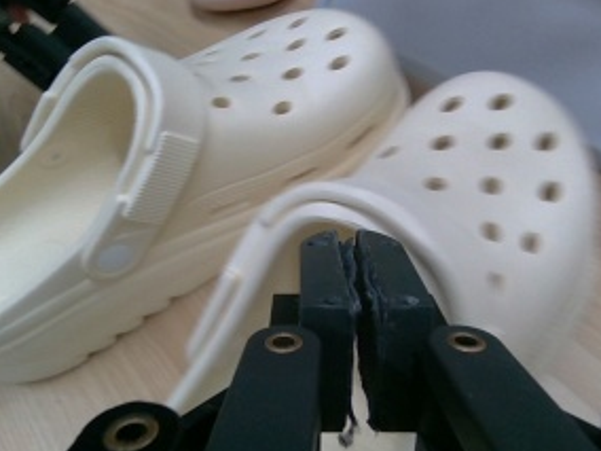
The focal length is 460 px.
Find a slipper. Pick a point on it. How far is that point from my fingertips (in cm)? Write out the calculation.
Where the fingertips would meet: pixel (346, 272), depth ~ 11.2 cm
Slipper: pixel (166, 145), depth ~ 17.1 cm
Ahead = object depth - fingertip depth = 17.1 - 11.2 = 5.9 cm
Right of the fingertips ~ -6.2 cm
Down from the fingertips ~ -4.4 cm
Straight-line distance = sqrt(ahead**2 + right**2 + down**2) = sqrt(5.9**2 + (-6.2)**2 + (-4.4)**2) = 9.6 cm
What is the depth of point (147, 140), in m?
0.171
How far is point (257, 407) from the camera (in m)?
0.058
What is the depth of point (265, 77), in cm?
21.1
